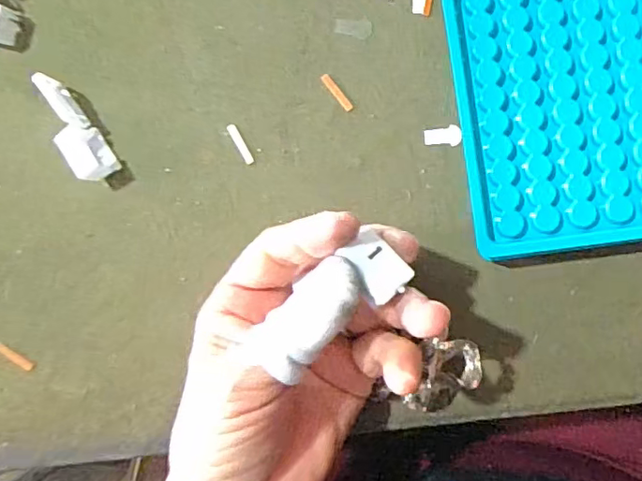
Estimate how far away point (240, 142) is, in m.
0.27
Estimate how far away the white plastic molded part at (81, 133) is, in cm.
27.3
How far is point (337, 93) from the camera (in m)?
0.27
